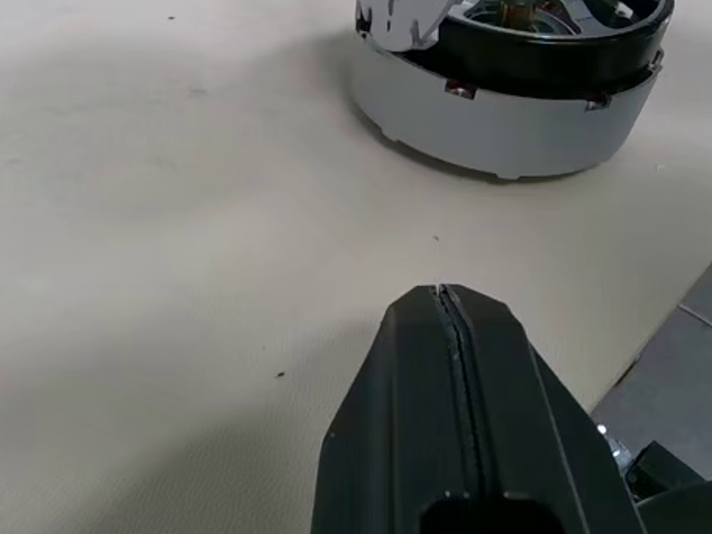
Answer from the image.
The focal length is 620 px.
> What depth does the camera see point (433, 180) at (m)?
That's 0.181 m.
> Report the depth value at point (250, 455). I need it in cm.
Depth: 11.7 cm.
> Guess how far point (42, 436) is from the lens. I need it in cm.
It's 11.8 cm away.
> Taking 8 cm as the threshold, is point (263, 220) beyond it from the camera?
Yes.
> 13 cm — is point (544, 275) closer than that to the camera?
No.
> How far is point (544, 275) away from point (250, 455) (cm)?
They're about 8.7 cm apart.
